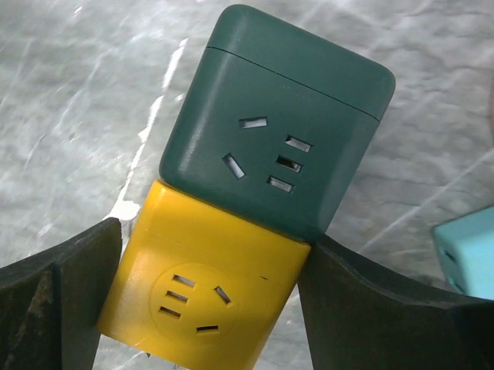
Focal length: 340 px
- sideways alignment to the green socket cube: Right by 0.03 m
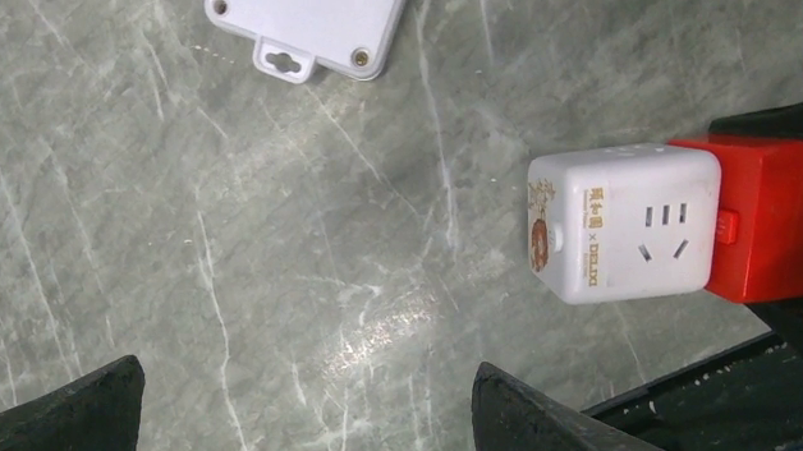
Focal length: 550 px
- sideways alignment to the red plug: Right by 0.17 m
